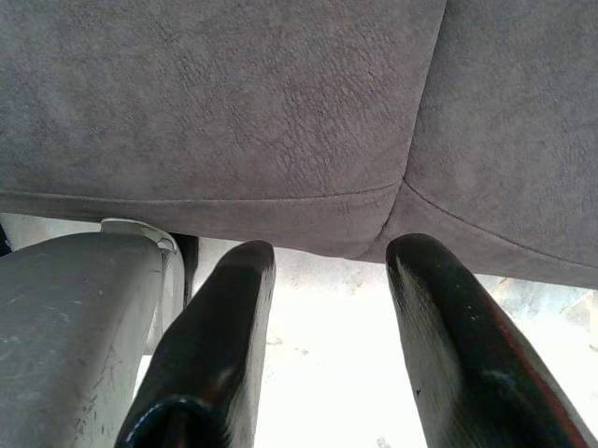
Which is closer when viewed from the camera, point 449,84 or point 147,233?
point 449,84

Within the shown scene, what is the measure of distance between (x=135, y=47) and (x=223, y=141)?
58mm

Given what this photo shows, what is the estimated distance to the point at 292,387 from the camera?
0.642 meters

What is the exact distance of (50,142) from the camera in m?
0.189

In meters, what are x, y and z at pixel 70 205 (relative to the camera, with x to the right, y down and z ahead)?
(-0.141, -0.006, 0.231)

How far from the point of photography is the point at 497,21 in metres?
0.204

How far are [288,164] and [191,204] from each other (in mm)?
67

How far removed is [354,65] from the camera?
0.636 ft

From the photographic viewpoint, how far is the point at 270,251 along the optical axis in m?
0.097

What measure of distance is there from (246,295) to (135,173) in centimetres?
16.5

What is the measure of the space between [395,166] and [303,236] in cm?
8.0

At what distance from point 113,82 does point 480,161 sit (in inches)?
8.12

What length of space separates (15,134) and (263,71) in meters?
0.126

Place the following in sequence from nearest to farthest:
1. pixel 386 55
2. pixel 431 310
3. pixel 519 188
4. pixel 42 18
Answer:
pixel 431 310 < pixel 42 18 < pixel 386 55 < pixel 519 188

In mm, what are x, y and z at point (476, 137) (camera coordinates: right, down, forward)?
(106, -46, 222)

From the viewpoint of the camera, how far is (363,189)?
0.780ft

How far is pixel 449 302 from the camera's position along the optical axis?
6.7 centimetres

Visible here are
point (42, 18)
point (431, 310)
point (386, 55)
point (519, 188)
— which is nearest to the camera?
point (431, 310)

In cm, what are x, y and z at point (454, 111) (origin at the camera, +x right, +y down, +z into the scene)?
(9.0, -6.0, 21.7)

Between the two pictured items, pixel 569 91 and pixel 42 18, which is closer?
pixel 42 18

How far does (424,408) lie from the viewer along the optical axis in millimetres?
75

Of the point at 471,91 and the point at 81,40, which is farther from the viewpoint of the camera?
the point at 471,91

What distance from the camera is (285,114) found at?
196 millimetres
